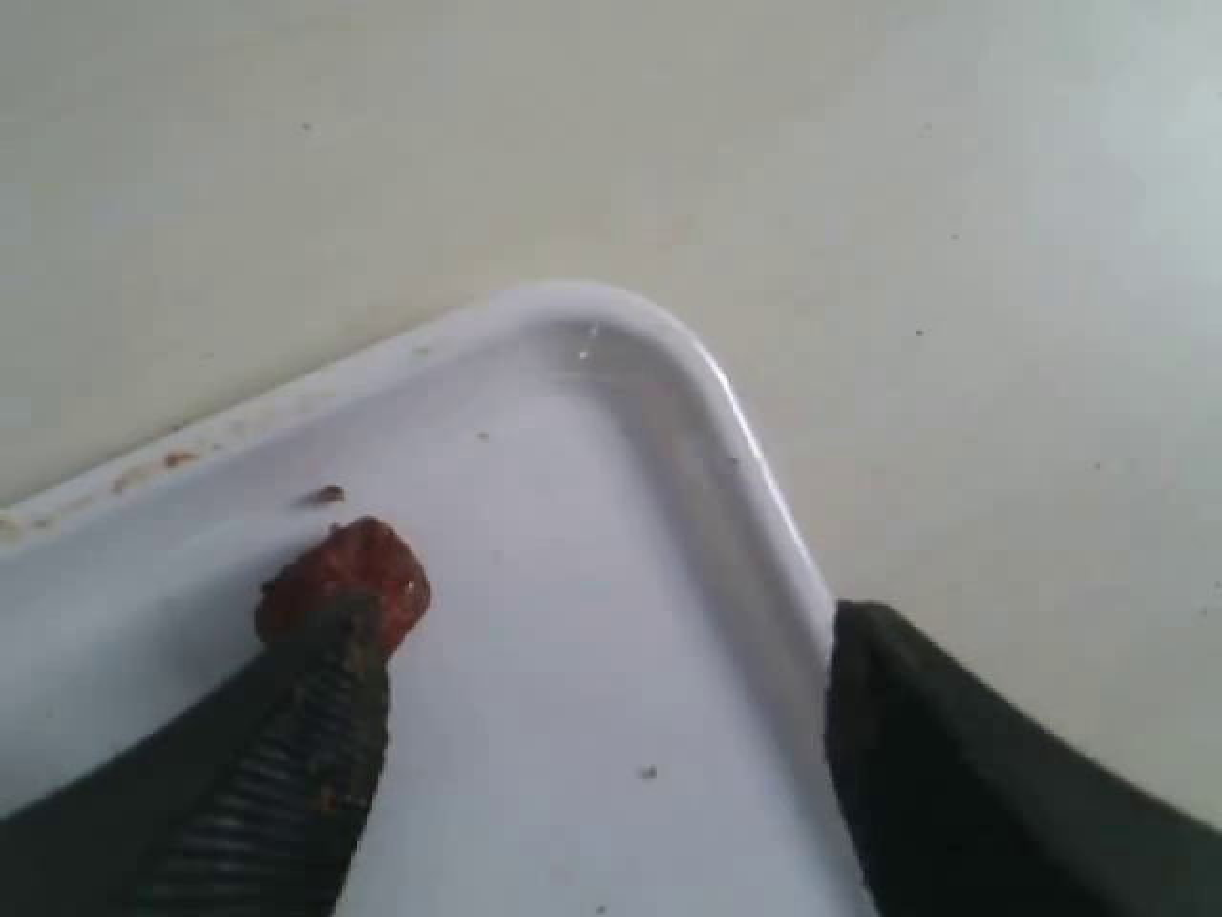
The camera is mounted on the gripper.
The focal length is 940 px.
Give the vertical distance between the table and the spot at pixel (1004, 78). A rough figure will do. It's 0 inches up.
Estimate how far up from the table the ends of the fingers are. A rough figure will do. The tips are 2 inches up.
